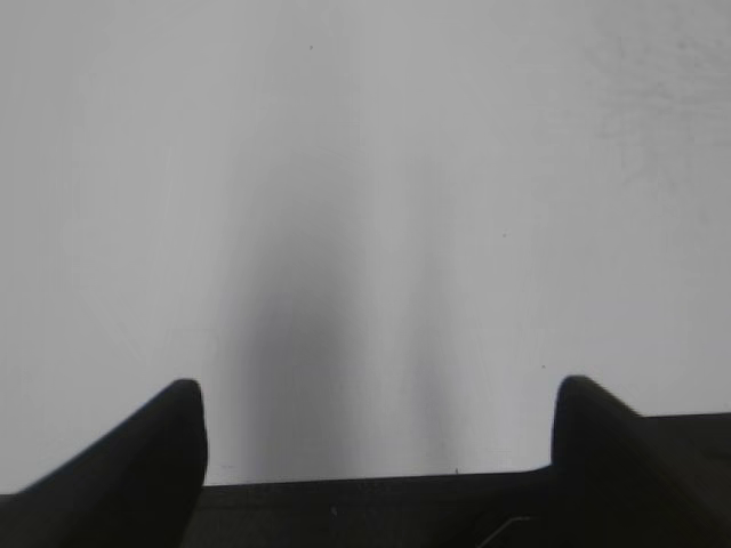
(1) is pixel (182, 378) further away than 20 in from cam
Answer yes or no.
Solution: no
(2) Determine the additional camera distance of pixel (407, 25) over pixel (641, 227). Use inches. A rough figure will do.
Solution: 2
(3) How far off is pixel (554, 368) from whoever took this picture, in inches? A rough figure will do.
Solution: 12
(4) Camera-to-pixel (719, 209) range, in inches? A rough figure will do.
Solution: 13
(5) What's the depth to pixel (120, 409), in inches? A rough figure will do.
Solution: 13
